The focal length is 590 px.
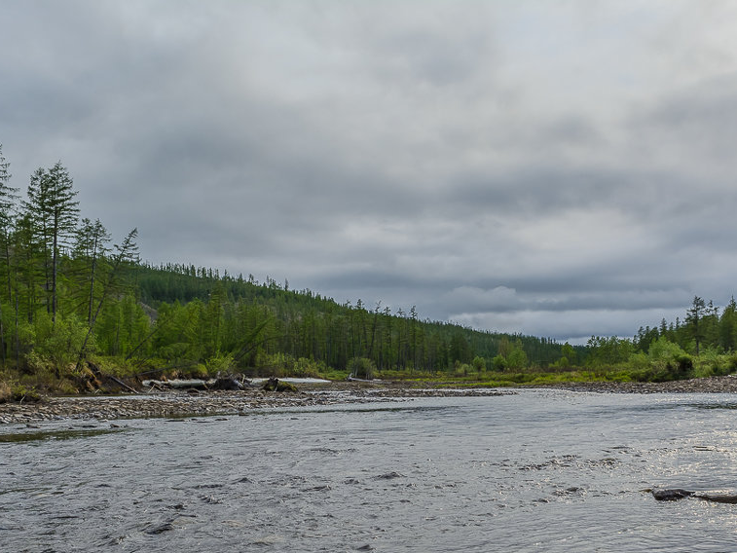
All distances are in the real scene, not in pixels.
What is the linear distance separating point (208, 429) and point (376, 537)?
58.3 feet

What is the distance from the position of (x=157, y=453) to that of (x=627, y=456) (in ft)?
45.4

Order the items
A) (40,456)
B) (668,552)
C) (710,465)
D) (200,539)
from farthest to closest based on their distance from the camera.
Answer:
(40,456)
(710,465)
(200,539)
(668,552)

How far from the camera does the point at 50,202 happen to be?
59.5m

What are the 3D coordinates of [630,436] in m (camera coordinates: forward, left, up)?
(21.51, -9.73, -5.95)

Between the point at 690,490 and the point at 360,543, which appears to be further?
the point at 690,490

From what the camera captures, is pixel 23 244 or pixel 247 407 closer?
pixel 247 407

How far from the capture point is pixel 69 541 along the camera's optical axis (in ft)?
29.8

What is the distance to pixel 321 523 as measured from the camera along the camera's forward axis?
32.8ft

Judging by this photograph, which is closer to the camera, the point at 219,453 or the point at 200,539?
the point at 200,539

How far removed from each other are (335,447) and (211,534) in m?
10.6

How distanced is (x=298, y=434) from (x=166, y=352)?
58.3 metres

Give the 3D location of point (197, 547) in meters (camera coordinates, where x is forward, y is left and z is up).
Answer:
(8.68, 2.44, -3.90)

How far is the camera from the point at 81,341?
52.2 metres

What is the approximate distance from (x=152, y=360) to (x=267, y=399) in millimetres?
31934

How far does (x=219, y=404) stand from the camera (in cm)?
4134

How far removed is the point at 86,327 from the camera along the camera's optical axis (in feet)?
181

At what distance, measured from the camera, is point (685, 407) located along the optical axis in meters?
37.7

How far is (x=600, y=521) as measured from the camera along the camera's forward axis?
31.3 ft

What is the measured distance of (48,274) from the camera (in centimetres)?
6132

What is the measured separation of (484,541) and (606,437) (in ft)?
48.1

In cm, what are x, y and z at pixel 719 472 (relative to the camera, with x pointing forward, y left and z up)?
(1353, -828, -462)

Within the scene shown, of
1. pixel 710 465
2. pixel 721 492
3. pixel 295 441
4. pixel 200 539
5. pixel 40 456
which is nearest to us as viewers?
pixel 200 539
